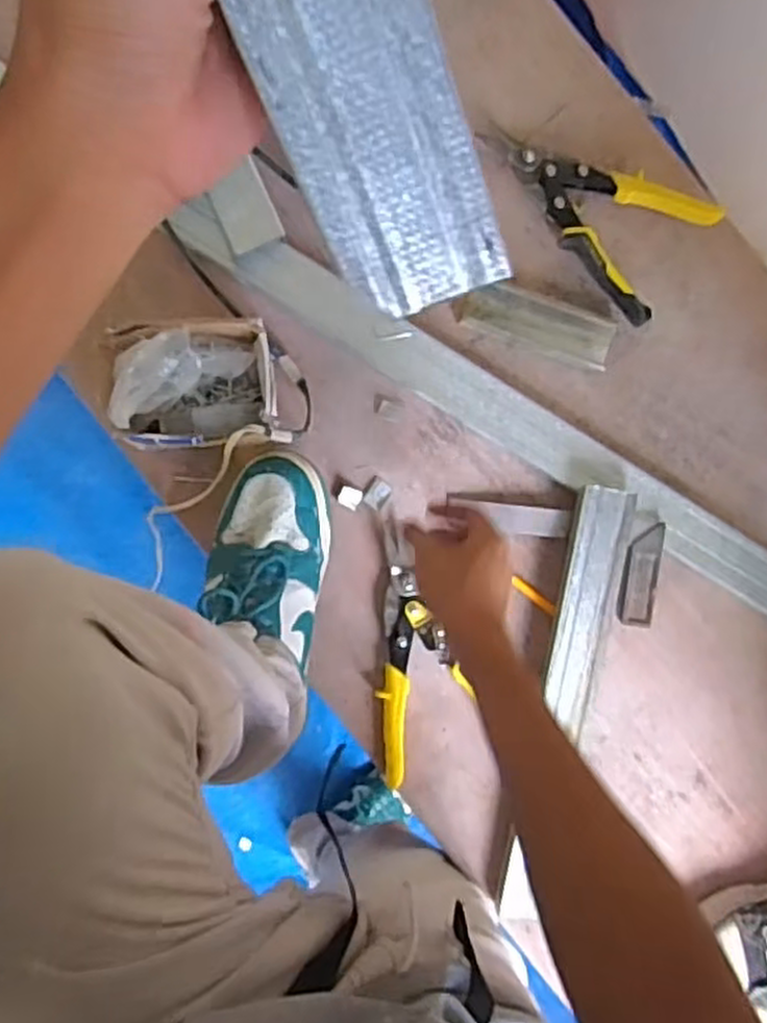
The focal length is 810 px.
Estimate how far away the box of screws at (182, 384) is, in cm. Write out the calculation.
Opposite edges: (110, 386), (276, 386)
Physical size ~ 14.6 cm
Size in pixels = 276 - 110 = 166 px
Distance from the camera = focal length * physical size / size in pixels = 810 * 14.6 / 166 = 71.2 cm
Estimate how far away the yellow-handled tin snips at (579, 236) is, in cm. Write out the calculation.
Opposite edges: (477, 134), (724, 218)
Physical size ~ 25.1 cm
Size in pixels = sqrt((724 - 477)**2 + (218 - 134)**2) = 261 px
Distance from the camera = focal length * physical size / size in pixels = 810 * 25.1 / 261 = 77.9 cm
